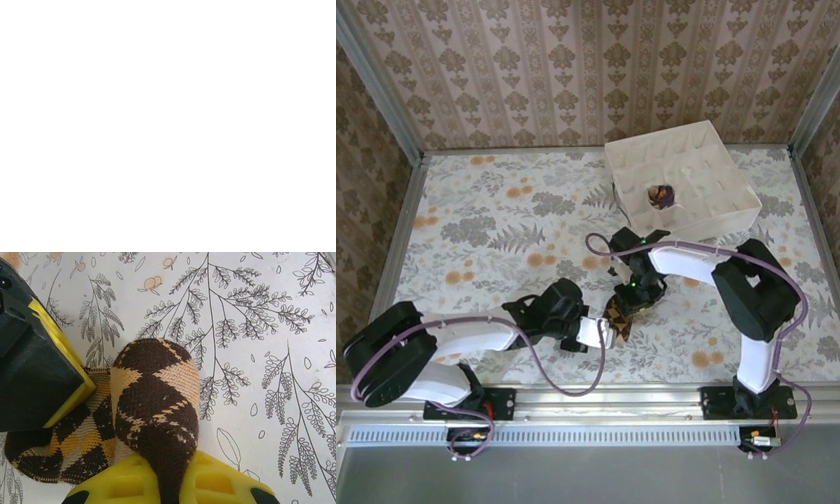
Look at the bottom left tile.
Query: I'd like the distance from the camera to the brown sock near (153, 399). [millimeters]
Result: approximately 82 millimeters
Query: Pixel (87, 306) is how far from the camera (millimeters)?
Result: approximately 181 millimeters
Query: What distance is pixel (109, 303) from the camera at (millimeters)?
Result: approximately 174 millimeters
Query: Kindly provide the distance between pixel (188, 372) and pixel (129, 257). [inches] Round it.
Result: approximately 5 inches
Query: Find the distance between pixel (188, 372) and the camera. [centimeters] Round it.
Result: approximately 9 centimeters
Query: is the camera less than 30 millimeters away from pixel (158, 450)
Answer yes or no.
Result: no
